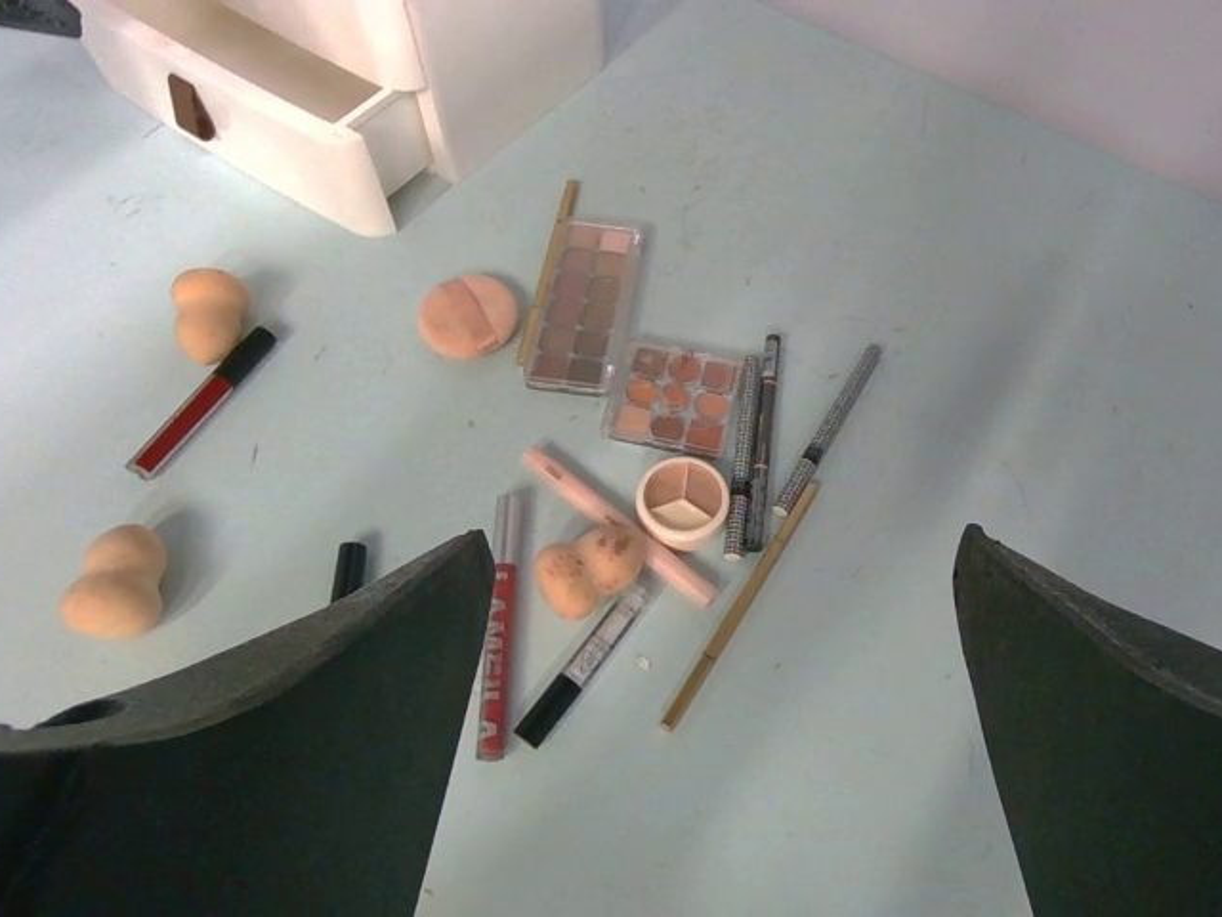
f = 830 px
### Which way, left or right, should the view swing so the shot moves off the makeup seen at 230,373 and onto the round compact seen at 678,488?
right

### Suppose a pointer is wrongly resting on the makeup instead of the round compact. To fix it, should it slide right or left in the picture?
right

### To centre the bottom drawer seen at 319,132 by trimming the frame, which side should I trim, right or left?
right

